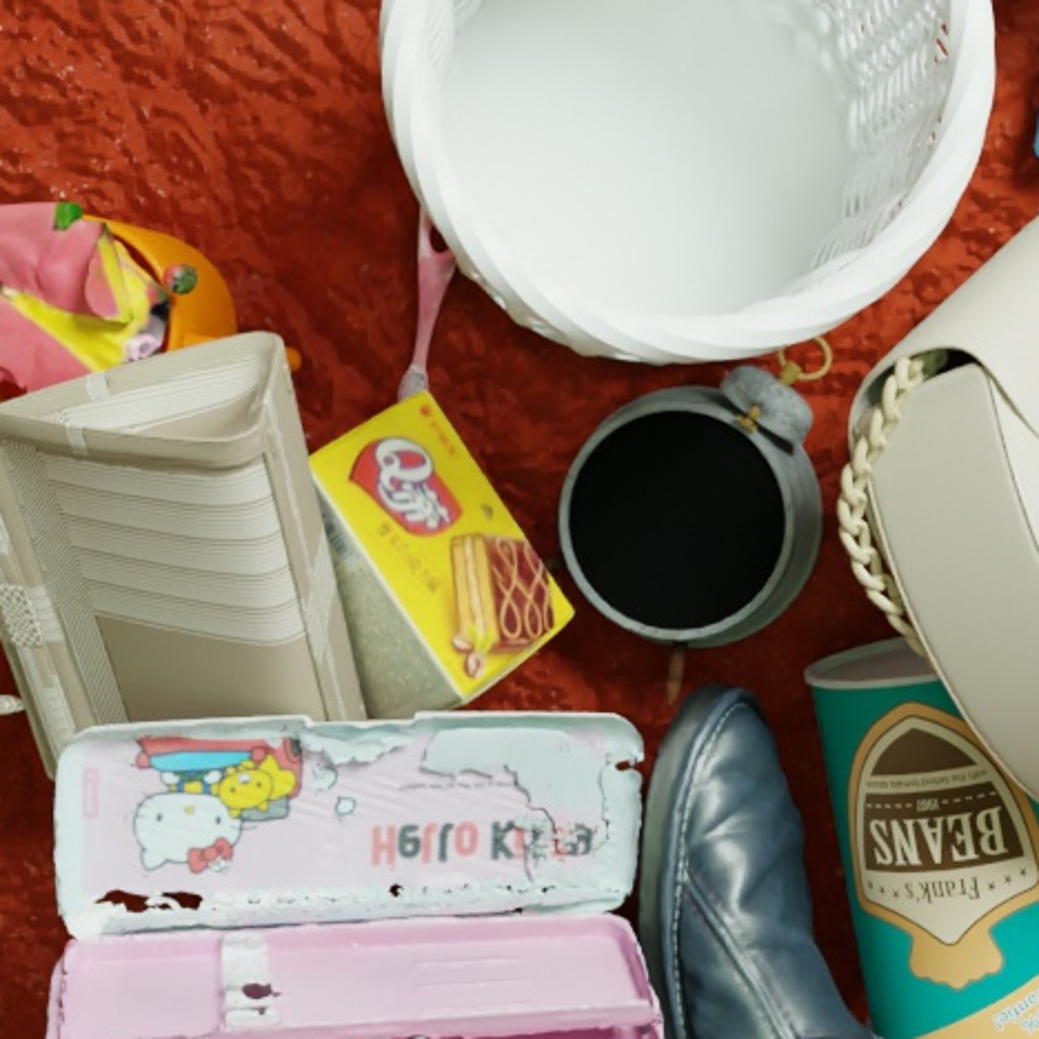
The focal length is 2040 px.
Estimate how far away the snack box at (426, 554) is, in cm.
77.3
